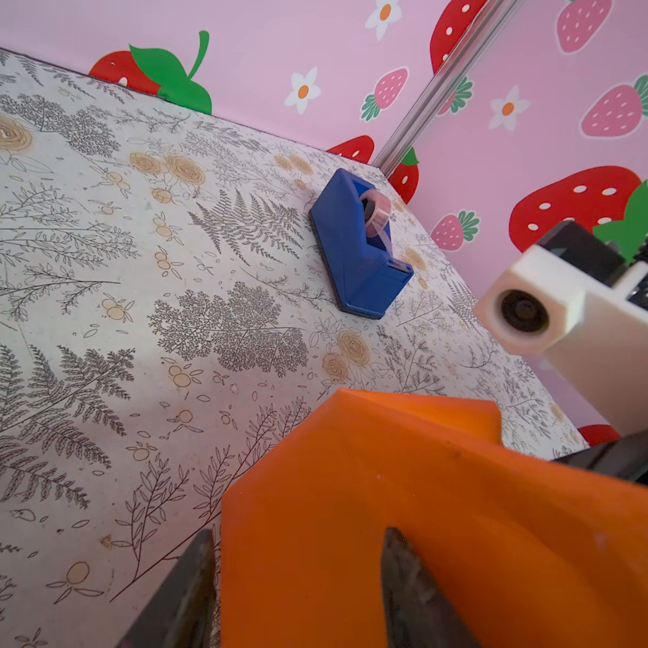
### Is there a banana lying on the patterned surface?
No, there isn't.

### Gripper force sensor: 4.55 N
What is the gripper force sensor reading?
The gripper force sensor reads 4.55 N.

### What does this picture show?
A bright orange object is in front of the gripper, over a surface printed with ferns and flowers, with a blue tape dispenser further back and pink strawberry-patterned walls behind.

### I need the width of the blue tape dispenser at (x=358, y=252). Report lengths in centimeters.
7.8 centimetres

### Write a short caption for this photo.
A robot's view of an orange object and a blue tape dispenser against strawberry-print walls.

